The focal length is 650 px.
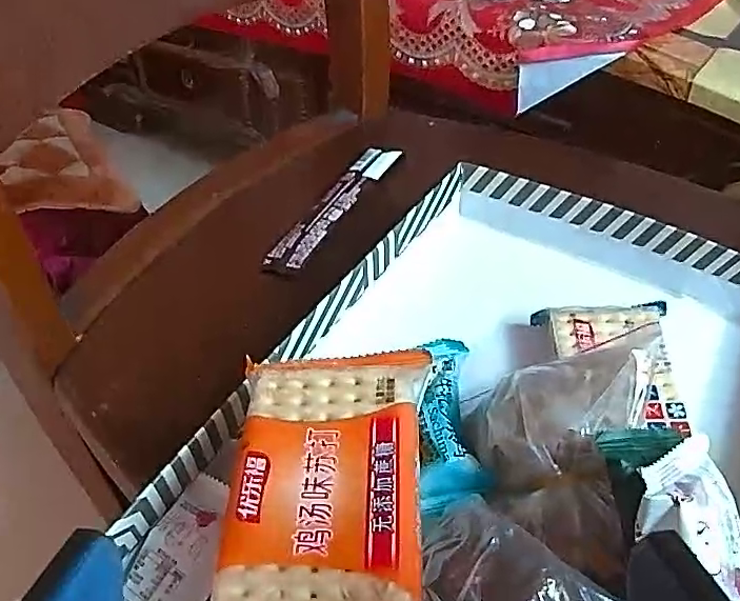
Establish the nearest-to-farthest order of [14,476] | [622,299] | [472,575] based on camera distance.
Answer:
[472,575]
[622,299]
[14,476]

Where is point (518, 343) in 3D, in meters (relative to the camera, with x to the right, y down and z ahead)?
(0.073, 0.021, 0.311)

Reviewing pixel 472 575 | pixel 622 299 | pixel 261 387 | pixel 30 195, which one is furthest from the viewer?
pixel 30 195

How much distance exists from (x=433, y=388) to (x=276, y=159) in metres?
0.258

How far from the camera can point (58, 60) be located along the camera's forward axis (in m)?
0.285

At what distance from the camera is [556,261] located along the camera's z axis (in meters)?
0.356

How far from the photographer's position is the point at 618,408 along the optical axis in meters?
0.212

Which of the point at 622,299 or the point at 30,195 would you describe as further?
the point at 30,195

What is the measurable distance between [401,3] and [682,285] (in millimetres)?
523

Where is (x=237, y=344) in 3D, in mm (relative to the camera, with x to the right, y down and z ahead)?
(-67, 22, 324)

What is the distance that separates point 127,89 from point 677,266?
123.2cm

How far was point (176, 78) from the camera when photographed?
44.26 inches

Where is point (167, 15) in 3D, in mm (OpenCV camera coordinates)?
(-116, -166, 335)

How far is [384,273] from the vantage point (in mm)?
328

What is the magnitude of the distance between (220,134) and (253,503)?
1.042 metres

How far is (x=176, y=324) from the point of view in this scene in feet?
1.106

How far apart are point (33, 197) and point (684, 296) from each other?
66.9 cm

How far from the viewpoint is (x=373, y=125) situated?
1.598ft

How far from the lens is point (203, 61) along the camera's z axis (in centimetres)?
104.2

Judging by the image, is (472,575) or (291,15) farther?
(291,15)

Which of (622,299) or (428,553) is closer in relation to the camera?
(428,553)

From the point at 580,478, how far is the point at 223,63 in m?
0.979

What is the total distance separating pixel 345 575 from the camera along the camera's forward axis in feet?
0.525
